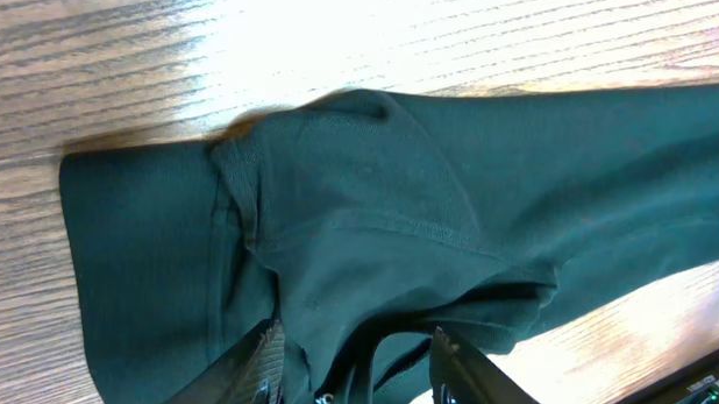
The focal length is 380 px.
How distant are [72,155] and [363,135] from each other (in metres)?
0.119

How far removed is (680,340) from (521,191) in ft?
1.197

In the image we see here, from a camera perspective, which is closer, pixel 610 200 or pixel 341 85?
pixel 341 85

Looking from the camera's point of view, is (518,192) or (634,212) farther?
(634,212)

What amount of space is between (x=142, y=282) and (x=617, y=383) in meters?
0.478

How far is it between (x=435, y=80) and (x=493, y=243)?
0.106 meters

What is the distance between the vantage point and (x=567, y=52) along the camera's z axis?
0.220 m

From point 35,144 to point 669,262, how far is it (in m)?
0.440

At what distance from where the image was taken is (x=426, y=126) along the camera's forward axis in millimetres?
200

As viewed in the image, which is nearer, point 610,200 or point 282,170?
point 282,170

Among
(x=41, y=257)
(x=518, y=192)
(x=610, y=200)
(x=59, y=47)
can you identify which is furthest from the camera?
(x=610, y=200)

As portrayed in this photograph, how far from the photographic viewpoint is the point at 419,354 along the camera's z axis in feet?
0.812

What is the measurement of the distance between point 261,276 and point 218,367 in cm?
11.9

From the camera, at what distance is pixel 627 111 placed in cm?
25.4

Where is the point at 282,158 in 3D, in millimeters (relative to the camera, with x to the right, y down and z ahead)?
(-34, -19, 165)

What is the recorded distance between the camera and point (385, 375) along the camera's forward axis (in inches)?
9.67

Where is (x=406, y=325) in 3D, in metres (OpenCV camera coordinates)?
(0.029, 0.075, 0.229)

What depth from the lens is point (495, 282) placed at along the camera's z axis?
0.248 m

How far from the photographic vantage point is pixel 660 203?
0.281 metres

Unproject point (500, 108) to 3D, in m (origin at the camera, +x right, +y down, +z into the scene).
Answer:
(0.080, -0.053, 0.215)

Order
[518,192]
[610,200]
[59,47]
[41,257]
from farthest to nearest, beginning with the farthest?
[610,200] → [518,192] → [41,257] → [59,47]

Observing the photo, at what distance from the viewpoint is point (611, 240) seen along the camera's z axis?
11.04 inches

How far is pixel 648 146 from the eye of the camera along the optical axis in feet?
0.892
